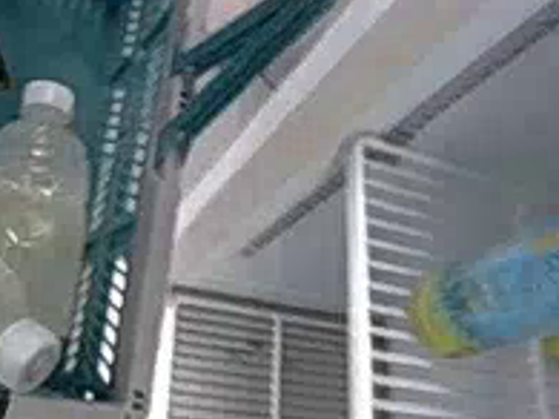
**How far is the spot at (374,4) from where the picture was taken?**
The scene depth at the spot at (374,4) is 41 cm.

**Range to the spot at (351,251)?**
Relative to the camera, the spot at (351,251) sits at a depth of 47 cm.

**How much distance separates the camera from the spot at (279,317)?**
From the look of it, the spot at (279,317) is 90 cm from the camera.

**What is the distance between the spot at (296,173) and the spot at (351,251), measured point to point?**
The distance separating the spot at (296,173) and the spot at (351,251) is roughly 12 cm.

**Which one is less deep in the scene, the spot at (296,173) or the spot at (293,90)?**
Looking at the spot at (296,173) and the spot at (293,90), the camera sits closer to the spot at (293,90).

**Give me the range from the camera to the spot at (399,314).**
Along the camera's viewing axis, the spot at (399,314) is 48 cm out.

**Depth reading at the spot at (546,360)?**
The distance from the camera to the spot at (546,360) comes out to 51 cm.

